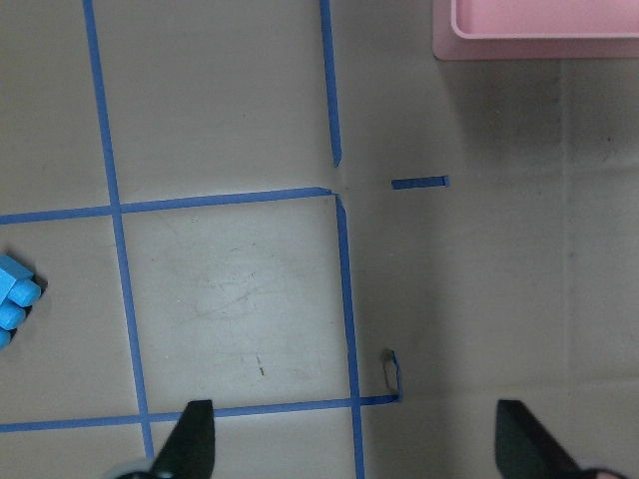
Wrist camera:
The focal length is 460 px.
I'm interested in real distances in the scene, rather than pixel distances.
Prompt: how far between the spot at pixel column 446, row 270 and the spot at pixel column 305, row 102
A rough figure will do. Use a full sentence.
Response: The distance from the spot at pixel column 446, row 270 to the spot at pixel column 305, row 102 is 0.23m.

Prompt: camera to the spot at pixel column 305, row 102 distance pls
A rough figure will do. Use a full sentence.
Response: The distance from the camera to the spot at pixel column 305, row 102 comes out to 0.48m.

Prompt: Depth to the spot at pixel column 305, row 305, please. A rough figure will do. Use a full sentence.
Response: Measured from the camera, the spot at pixel column 305, row 305 is 0.51m away.

Prompt: What's the distance from my viewpoint to the spot at pixel column 461, row 140? A rough figure will do. Use a full sentence.
Response: The spot at pixel column 461, row 140 is at a depth of 0.48m.

Prompt: Measure the straight-line distance from the spot at pixel column 461, row 140 to the spot at pixel column 36, row 441. A rough figure will do. Use a full sentence.
Response: A straight line from the spot at pixel column 461, row 140 to the spot at pixel column 36, row 441 would be 0.58m long.

Prompt: Depth estimate for the spot at pixel column 36, row 441, please. A rough figure will do. Use a full sentence.
Response: The spot at pixel column 36, row 441 is at a depth of 0.53m.

